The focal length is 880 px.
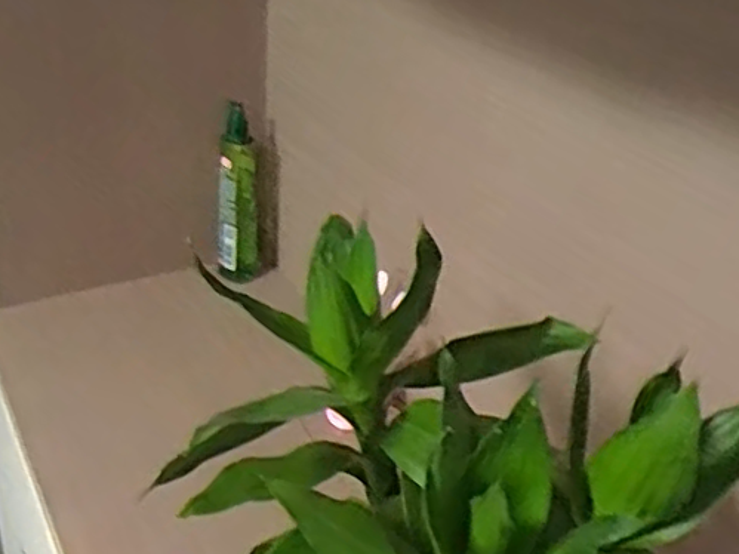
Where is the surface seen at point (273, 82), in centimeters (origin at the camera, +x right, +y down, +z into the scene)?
(-9.4, -19.0, 85.7)

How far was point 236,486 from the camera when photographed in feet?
1.268

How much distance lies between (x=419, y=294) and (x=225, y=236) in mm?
562

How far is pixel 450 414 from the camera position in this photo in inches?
15.69

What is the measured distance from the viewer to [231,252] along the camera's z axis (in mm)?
925

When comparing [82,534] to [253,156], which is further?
[253,156]

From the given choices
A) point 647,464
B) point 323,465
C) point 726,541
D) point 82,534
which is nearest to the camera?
point 647,464

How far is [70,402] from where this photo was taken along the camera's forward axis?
0.937 meters

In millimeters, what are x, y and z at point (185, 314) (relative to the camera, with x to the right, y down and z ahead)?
(-209, 43, 991)

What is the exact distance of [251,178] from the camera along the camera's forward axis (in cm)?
89.0

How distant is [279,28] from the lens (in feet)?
2.691

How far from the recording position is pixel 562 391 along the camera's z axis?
65.9 centimetres

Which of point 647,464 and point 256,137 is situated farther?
point 256,137

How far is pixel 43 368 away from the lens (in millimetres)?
908

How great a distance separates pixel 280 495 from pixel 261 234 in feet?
1.955

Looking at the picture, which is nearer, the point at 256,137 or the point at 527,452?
the point at 527,452

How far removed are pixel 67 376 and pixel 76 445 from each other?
86 mm

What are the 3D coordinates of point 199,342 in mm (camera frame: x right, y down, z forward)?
(-199, 77, 1019)

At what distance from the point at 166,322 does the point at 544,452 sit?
0.696 metres

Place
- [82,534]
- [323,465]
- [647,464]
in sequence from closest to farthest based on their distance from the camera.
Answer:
[647,464] → [323,465] → [82,534]

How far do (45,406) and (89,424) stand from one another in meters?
0.071

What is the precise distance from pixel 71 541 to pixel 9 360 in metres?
0.321

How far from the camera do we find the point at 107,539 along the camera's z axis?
0.628m
